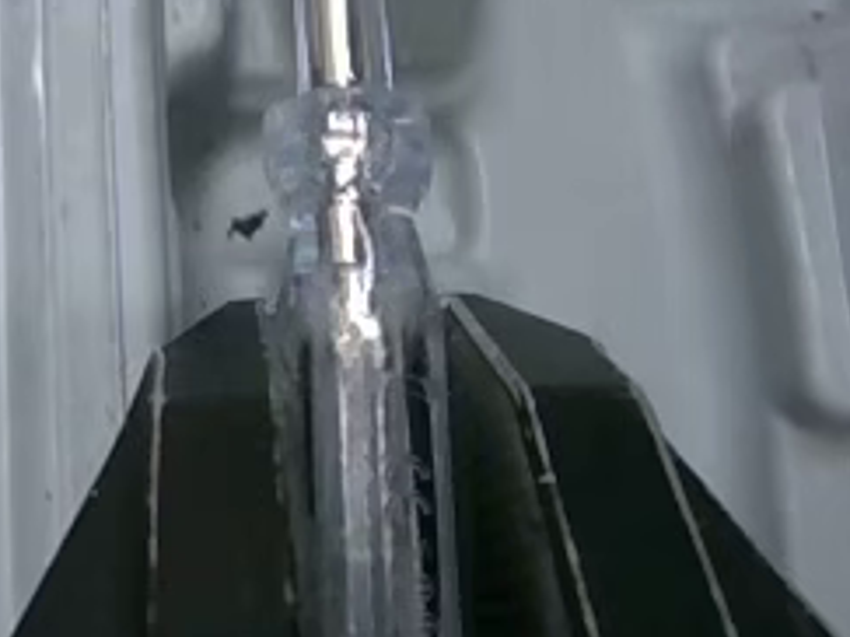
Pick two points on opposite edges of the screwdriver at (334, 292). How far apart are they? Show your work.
Actual size: about 1.2 cm
Edges: (270, 299), (431, 283)
Apparent size = sqrt((431 - 270)^2 + (299 - 283)^2) = 162 px
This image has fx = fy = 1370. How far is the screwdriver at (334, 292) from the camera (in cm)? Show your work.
Depth = focal length * actual size / apparent size = 1370 * 1.2 / 162 = 10.1 cm
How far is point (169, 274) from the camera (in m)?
0.110
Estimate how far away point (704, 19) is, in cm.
13.2
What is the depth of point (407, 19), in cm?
12.3
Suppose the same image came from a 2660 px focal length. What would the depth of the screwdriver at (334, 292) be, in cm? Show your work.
Depth = focal length * actual size / apparent size = 2660 * 1.2 / 162 = 19.7 cm
